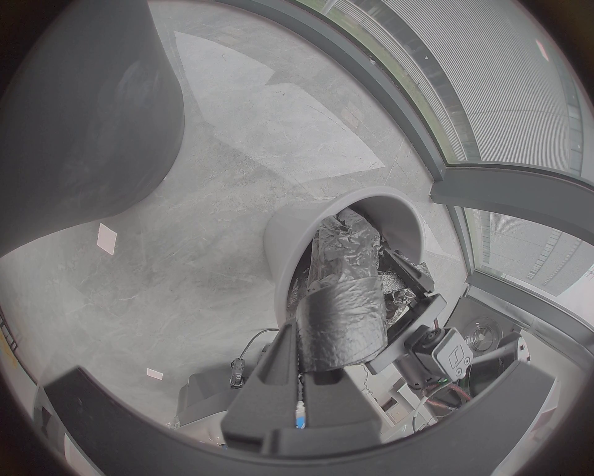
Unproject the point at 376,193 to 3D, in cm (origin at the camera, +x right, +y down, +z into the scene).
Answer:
(6.6, -3.8, 12.2)

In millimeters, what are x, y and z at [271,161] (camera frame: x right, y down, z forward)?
(-53, -161, 315)

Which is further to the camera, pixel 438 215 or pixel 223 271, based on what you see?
pixel 438 215

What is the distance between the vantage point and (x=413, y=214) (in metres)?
0.152

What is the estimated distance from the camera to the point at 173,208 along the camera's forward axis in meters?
0.273

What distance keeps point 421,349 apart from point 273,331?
416 millimetres

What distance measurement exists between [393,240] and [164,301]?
493 millimetres

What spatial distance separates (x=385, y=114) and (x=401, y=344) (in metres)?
0.569

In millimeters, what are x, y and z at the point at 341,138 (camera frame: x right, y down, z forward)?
(109, -248, 351)

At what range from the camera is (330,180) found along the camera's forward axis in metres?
0.372

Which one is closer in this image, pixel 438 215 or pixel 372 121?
pixel 372 121

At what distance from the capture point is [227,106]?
0.251m

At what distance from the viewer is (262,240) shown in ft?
1.164

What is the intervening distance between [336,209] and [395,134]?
1.682ft

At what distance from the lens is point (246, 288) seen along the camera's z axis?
372mm

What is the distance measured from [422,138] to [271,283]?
0.648 m

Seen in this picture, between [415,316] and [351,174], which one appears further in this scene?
[351,174]

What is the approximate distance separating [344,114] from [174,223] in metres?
0.471

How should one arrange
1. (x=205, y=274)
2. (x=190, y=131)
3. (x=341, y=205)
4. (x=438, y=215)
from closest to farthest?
(x=341, y=205)
(x=190, y=131)
(x=205, y=274)
(x=438, y=215)

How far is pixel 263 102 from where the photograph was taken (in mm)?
272

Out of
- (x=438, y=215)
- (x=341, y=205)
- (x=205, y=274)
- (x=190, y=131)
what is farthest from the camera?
(x=438, y=215)

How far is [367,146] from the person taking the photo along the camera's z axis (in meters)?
0.381

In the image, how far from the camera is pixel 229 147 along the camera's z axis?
0.279 meters
